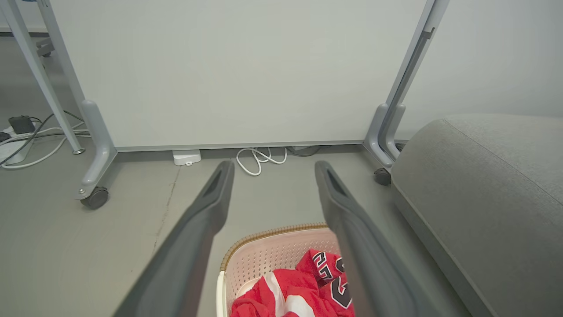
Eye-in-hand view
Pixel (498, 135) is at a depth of 432 millimeters.
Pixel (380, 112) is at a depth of 810 millimeters.
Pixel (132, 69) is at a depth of 564 millimeters.
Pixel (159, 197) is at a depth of 649 millimeters.
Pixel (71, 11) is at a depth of 460 millimeters.
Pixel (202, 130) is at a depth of 718 millimeters.
